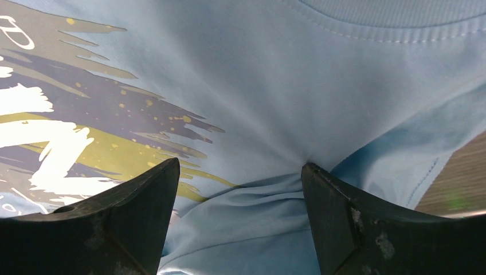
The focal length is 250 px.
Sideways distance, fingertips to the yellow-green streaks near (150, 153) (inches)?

left 2.4

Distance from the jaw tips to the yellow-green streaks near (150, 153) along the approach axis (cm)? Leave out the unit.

1.6

